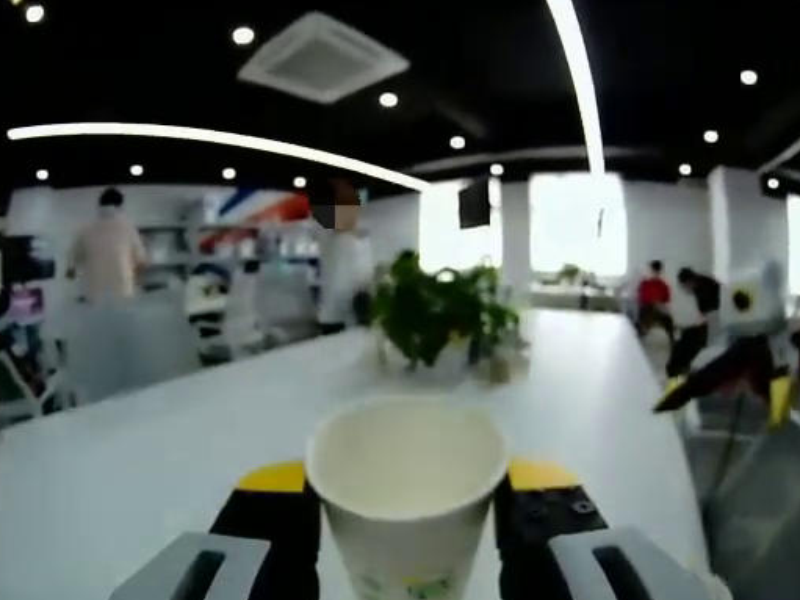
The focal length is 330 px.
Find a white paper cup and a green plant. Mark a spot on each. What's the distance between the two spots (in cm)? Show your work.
White paper cup: pixel (404, 470), depth: about 12.0 cm
Green plant: pixel (425, 310), depth: about 73.8 cm
Offset in the image plane: about 9.5 cm
Depth offset = 73.8 - 12.0 = 61.8 cm
Distance = sqrt(offset in the image plane^2 + depth offset^2) = sqrt(9.5^2 + 61.8^2) = 62.5 cm
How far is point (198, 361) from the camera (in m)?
0.919
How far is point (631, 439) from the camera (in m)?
0.468
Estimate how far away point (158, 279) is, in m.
3.821
